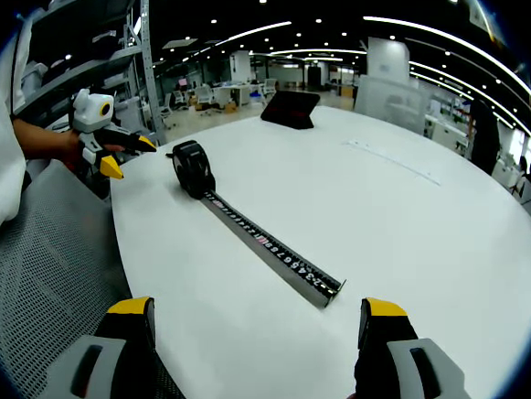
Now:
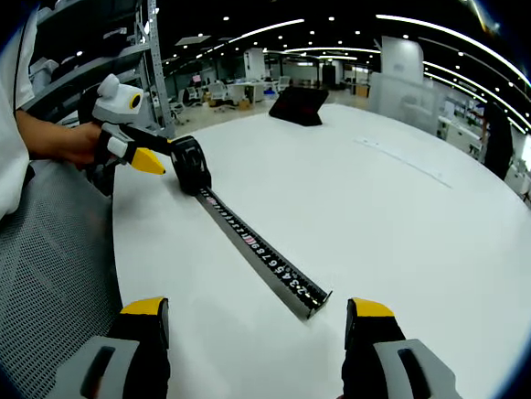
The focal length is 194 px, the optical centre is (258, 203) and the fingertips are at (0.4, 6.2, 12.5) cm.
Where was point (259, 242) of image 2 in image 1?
[271, 242]
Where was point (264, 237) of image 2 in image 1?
[275, 236]
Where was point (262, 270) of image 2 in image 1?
[278, 266]
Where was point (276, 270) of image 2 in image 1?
[291, 265]
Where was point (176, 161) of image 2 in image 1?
[180, 165]
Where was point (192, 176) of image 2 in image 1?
[196, 180]
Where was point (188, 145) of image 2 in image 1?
[193, 150]
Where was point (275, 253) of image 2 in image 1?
[288, 250]
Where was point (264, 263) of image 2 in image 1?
[280, 260]
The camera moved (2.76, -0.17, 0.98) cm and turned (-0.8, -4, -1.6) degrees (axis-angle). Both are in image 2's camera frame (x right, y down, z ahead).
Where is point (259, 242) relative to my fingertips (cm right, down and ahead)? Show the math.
In image 1: (271, 242)
Lens distortion: small
Without the rotation = (271, 242) rotated by (0.8, 4, 1.6) degrees = (284, 240)
Parallax in x = 284 - 259 = 25 px
Pixels from centre = 284 - 258 = 26 px
Depth = (focal length · move right - pixels from centre · move ahead) / parallax = (194 · 2.76 - 26 · 0.98) / 25 = (535.44 - 25.48) / 25 = 509.96 / 25 = 20.4 cm
Right of the camera = (x - centre x) · depth / focal length = (259 - 258) · 20.4 / 194 = 0.1 cm
Down from the camera = (y - centre y) · depth / focal length = (242 - 203) · 20.4 / 194 = 4.1 cm
Offset = (right, down, depth) - fingertips = (0.1, 4.1, 20.4) - (0.4, 6.2, 12.5) = (-0.3, -2.1, 7.9) cm
Would the fingertips close on that exact spot? no
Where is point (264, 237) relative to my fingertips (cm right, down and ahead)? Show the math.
In image 1: (275, 236)
Lens distortion: small
Without the rotation = (275, 236) rotated by (0.8, 4, 1.6) degrees = (288, 234)
Parallax in x = 288 - 264 = 24 px
Pixels from centre = 288 - 258 = 30 px
Depth = (focal length · move right - pixels from centre · move ahead) / parallax = (194 · 2.76 - 30 · 0.98) / 24 = (535.44 - 29.4) / 24 = 506.04 / 24 = 21.1 cm
Right of the camera = (x - centre x) · depth / focal length = (264 - 258) · 21.1 / 194 = 0.7 cm
Down from the camera = (y - centre y) · depth / focal length = (237 - 203) · 21.1 / 194 = 3.7 cm
Offset = (right, down, depth) - fingertips = (0.7, 3.7, 21.1) - (0.4, 6.2, 12.5) = (0.3, -2.5, 8.6) cm
Would the fingertips close on that exact spot? no
